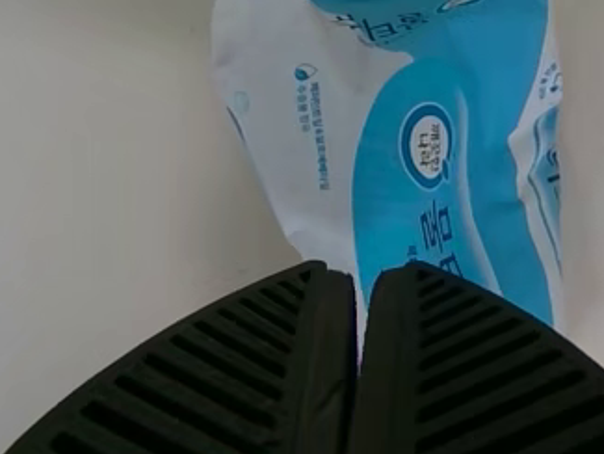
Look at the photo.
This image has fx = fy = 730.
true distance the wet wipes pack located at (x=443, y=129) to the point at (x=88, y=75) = 4.6 in
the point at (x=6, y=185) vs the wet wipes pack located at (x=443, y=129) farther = the point at (x=6, y=185)
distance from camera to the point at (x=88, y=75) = 9.0 in
